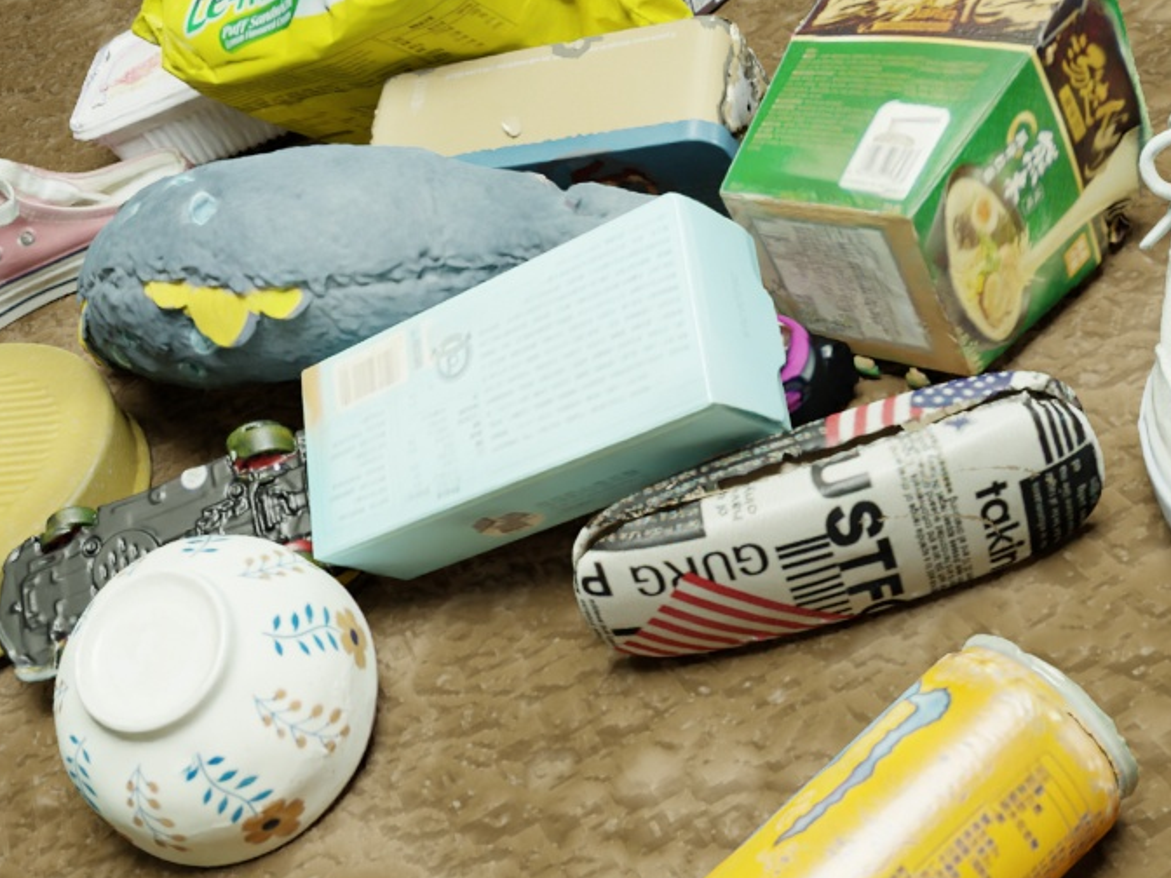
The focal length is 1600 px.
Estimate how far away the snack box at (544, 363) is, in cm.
54.4
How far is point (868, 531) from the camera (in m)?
0.46
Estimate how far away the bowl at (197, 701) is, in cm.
53.5
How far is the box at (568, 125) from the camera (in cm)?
67.9
